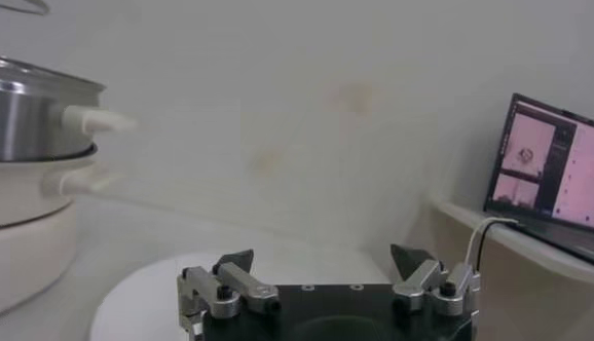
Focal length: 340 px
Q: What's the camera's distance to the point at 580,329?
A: 962 millimetres.
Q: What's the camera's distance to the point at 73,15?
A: 644 millimetres.
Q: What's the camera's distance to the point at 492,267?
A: 869 millimetres.
